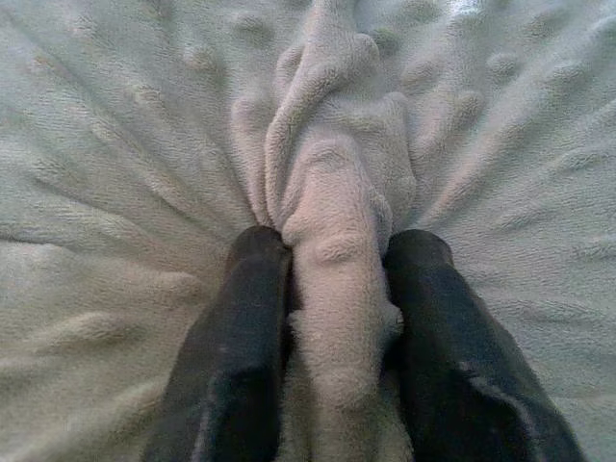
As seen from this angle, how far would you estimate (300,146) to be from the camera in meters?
0.09

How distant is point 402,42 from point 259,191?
62mm

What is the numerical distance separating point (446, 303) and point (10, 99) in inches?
4.33

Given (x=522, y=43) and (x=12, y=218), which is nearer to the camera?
(x=12, y=218)

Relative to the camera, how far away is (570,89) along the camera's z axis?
0.11 metres

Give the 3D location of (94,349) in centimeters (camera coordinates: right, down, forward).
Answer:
(-4.2, 2.3, 7.6)

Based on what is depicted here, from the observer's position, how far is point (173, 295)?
8.6cm

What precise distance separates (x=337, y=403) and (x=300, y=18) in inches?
3.85

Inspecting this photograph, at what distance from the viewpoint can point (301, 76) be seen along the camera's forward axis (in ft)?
0.32

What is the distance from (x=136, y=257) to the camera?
8.9 centimetres

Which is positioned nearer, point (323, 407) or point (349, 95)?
point (323, 407)

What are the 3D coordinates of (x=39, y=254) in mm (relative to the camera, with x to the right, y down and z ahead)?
(-58, 5, 83)

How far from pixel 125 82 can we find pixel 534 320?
0.376ft

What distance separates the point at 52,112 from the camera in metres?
0.10

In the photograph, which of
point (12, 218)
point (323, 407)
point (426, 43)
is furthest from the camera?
point (426, 43)

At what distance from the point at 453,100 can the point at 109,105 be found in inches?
3.59

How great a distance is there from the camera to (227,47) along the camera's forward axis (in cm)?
10.6

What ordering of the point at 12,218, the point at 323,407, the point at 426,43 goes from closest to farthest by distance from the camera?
the point at 323,407 < the point at 12,218 < the point at 426,43

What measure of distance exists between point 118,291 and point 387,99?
82mm

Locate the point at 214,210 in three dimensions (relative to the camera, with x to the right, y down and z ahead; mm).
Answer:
(-24, -6, 98)

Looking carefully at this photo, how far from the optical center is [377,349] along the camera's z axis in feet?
0.21

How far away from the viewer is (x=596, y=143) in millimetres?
105

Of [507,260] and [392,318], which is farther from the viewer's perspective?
[507,260]
